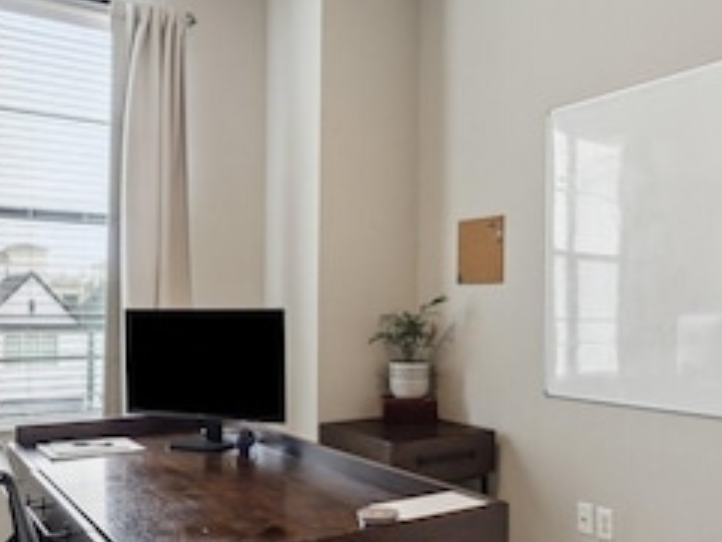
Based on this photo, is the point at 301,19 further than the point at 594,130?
Yes

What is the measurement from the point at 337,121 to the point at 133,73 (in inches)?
39.2

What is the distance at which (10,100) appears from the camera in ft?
11.6

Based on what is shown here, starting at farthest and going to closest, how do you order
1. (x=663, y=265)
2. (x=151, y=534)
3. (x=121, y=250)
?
(x=121, y=250) → (x=663, y=265) → (x=151, y=534)

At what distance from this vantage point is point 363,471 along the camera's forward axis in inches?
73.1

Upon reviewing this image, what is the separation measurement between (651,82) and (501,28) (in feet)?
2.96

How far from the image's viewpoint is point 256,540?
137cm

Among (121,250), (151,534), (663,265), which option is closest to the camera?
(151,534)

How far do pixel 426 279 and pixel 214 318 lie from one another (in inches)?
62.5

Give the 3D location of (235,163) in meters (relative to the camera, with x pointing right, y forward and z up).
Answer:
(-0.66, 4.06, 0.55)

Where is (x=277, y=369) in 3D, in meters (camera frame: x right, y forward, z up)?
(-0.27, 2.45, -0.33)

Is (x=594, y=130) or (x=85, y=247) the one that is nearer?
(x=594, y=130)

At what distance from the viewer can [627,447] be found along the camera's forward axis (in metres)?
2.87

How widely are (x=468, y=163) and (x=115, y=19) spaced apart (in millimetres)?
1817

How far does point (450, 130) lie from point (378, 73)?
0.46 metres

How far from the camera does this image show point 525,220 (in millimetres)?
3372

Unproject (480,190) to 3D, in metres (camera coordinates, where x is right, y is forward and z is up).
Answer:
(0.57, 3.60, 0.37)

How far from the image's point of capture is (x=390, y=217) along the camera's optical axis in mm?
3865

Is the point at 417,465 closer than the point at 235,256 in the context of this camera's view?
Yes

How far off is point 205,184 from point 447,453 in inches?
72.8

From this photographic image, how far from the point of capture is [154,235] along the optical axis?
144 inches

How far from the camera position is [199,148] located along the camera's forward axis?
156 inches

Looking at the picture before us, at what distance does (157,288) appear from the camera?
3.66 m
